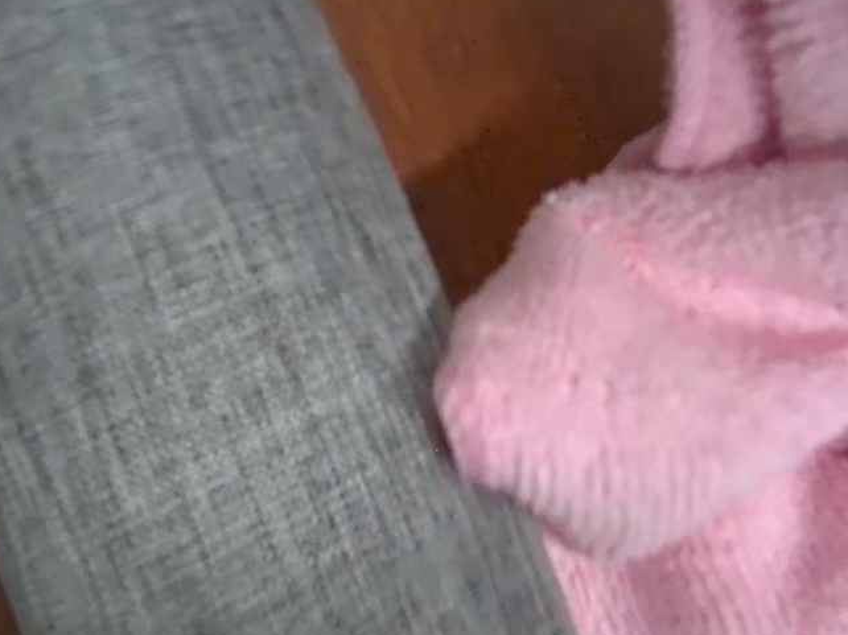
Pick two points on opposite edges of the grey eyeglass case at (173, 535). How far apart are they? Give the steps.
Actual size ~ 4.9 cm
Opposite edges: (9, 599), (435, 435)
Size in pixels = sqrt((435 - 9)**2 + (599 - 435)**2) = 456 px
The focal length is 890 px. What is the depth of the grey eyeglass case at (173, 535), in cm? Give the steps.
Depth = focal length * actual size / size in pixels = 890 * 4.9 / 456 = 9.6 cm
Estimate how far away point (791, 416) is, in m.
0.095
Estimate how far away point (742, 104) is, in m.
0.102
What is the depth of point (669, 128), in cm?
10.7
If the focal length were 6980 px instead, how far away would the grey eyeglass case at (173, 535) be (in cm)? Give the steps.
Depth = focal length * actual size / size in pixels = 6980 * 4.9 / 456 = 75.0 cm
